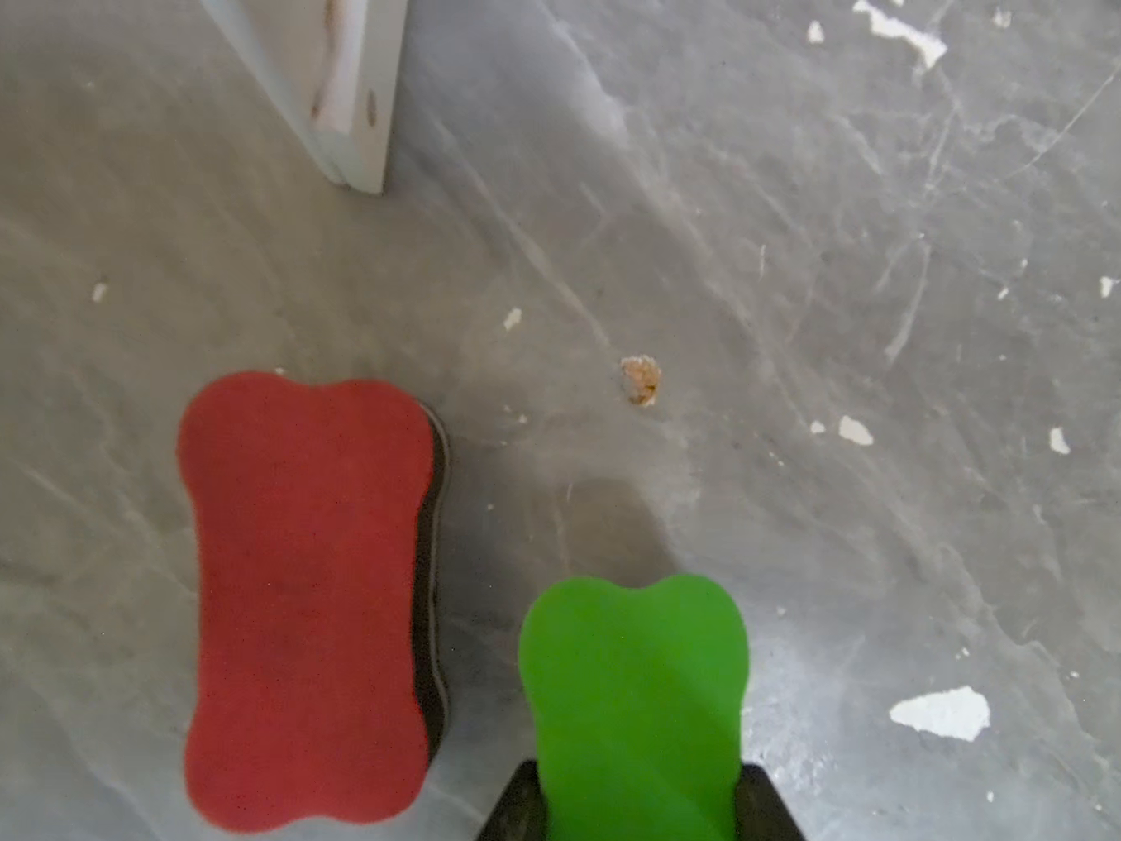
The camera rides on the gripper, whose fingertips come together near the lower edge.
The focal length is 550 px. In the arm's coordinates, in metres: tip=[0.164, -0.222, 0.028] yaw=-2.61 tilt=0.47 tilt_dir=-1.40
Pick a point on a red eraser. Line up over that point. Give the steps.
Red eraser: pixel (309, 602)
Spot straight below the gripper: (630, 793)
Offset right in the image ≈ -0.054 m
Offset up in the image ≈ 0.032 m
Image right, in the arm's axes = (cos(yaw), sin(yaw)) = (cos(-2.61), sin(-2.61)) = (-0.862, -0.507)
Image up, in the arm's axes = (-sin(yaw), cos(yaw)) = (0.507, -0.862)
Move = offset right × image right + offset up × image up = -0.054 × (-0.862, -0.507) + 0.032 × (0.507, -0.862) = (0.063, 0.000) m
Goal = tip + move = (0.164, -0.222) + (0.063, 0.000) = (0.227, -0.222) m
Distance to move = √(0.063² + 0.000²) = 0.063 m
Lined up already (within 0.02 m)? 0.063 ≥ 0.02, so no
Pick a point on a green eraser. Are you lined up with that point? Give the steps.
Green eraser: pixel (636, 687)
Spot straight below the gripper: (630, 793)
Offset right in the image ≈ -0.001 m
Offset up in the image ≈ 0.022 m
Image right, in the arm's axes = (cos(yaw), sin(yaw)) = (cos(-2.61), sin(-2.61)) = (-0.862, -0.507)
Image up, in the arm's axes = (-sin(yaw), cos(yaw)) = (0.507, -0.862)
Move = offset right × image right + offset up × image up = -0.001 × (-0.862, -0.507) + 0.022 × (0.507, -0.862) = (0.012, -0.018) m
Goal = tip + move = (0.164, -0.222) + (0.012, -0.018) = (0.176, -0.240) m
Distance to move = √(0.012² + (-0.018)²) = 0.022 m
Lined up (within 0.02 m)? 0.022 ≥ 0.02, so no
